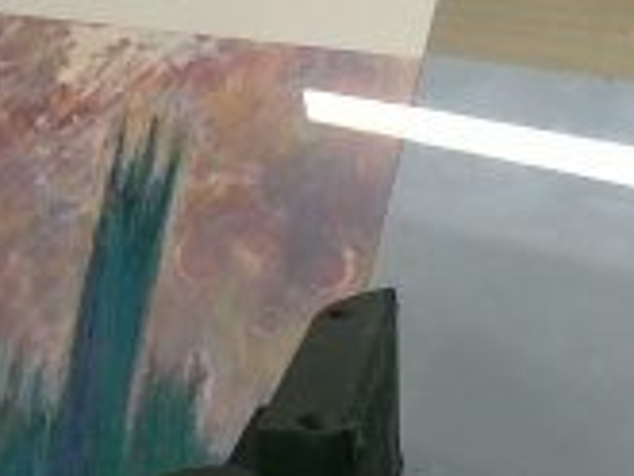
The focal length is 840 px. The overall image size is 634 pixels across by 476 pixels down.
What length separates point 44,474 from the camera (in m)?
0.180

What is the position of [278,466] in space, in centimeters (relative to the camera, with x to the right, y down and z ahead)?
(-0.3, 2.0, 7.2)

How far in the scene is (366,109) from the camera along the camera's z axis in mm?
152

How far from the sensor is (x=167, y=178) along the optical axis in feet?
0.581

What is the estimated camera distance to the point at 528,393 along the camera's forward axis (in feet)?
0.377

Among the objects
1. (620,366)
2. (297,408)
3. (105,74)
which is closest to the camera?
(297,408)

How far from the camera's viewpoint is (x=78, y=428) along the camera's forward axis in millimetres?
178

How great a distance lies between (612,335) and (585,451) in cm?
1.6

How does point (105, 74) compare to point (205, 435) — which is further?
point (105, 74)

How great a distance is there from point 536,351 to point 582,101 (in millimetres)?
38

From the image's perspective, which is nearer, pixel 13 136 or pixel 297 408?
pixel 297 408

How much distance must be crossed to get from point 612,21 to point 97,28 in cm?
11.5

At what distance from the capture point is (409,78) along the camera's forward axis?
14.6 cm

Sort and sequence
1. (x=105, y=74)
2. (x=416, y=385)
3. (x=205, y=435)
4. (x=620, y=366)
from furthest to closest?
(x=105, y=74) > (x=205, y=435) > (x=416, y=385) > (x=620, y=366)

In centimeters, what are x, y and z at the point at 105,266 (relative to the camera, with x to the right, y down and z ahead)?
(-4.2, 0.6, 18.1)

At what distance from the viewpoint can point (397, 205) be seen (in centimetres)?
14.3

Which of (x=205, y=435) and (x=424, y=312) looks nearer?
(x=424, y=312)

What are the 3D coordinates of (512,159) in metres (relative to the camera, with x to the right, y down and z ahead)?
(0.031, -0.012, 0.128)

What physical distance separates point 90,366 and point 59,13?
0.253 feet

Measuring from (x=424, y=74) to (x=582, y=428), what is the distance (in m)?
0.067

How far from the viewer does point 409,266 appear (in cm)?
13.8

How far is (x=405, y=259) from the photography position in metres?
0.139

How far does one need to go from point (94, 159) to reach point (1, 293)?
0.036 m
